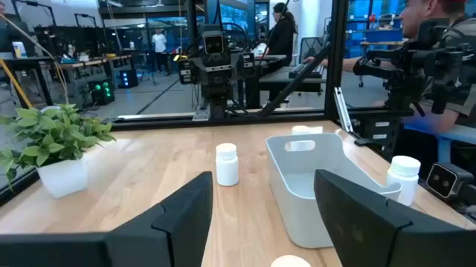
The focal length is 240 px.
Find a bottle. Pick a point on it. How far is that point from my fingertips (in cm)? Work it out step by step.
Where the fingertips would meet: pixel (262, 178), depth ≈ 11.0 cm
Bottle: pixel (227, 158), depth ≈ 41.9 cm
Ahead = object depth − fingertip depth = 41.9 − 11.0 = 30.9 cm
Right of the fingertips ≈ -3.2 cm
Down from the fingertips ≈ 2.0 cm
Distance = √(ahead² + right² + down²) = √(30.9² + (-3.2)² + 2.0²) = 31.1 cm
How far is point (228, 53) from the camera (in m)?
0.57
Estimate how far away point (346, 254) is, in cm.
8.0
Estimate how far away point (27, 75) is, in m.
3.35
